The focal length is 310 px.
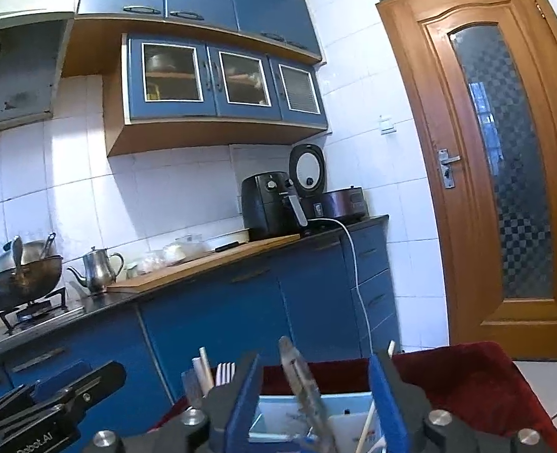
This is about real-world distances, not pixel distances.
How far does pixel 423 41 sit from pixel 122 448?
1645mm

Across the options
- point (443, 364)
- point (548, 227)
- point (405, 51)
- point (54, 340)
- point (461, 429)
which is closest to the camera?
point (461, 429)

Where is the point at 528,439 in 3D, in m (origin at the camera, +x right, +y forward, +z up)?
(0.068, 0.048, -0.055)

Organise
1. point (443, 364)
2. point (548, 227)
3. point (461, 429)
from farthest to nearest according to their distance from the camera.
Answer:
point (548, 227) > point (443, 364) > point (461, 429)

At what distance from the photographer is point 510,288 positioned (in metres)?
1.089

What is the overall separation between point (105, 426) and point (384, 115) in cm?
165.8

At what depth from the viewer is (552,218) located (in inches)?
36.35

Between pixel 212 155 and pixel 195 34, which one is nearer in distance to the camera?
pixel 195 34

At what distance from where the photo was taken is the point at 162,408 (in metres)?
0.662

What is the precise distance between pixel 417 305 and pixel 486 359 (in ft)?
3.859

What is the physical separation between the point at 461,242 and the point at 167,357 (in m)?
1.266

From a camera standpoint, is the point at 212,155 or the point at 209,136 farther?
the point at 212,155

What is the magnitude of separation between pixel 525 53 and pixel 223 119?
1330mm

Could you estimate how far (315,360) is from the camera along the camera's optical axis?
1.072 m

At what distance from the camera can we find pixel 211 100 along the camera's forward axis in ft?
3.781

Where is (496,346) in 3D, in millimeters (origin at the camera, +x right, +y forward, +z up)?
(364, 396, -189)

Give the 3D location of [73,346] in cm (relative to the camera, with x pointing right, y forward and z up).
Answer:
(-47.6, 55.2, -24.1)

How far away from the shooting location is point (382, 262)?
148.1 cm

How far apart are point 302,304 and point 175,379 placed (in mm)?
521

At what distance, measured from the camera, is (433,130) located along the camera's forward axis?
1.250 meters

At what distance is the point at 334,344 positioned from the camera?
3.786 feet

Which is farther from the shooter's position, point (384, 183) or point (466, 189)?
point (384, 183)

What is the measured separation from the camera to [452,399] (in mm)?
313
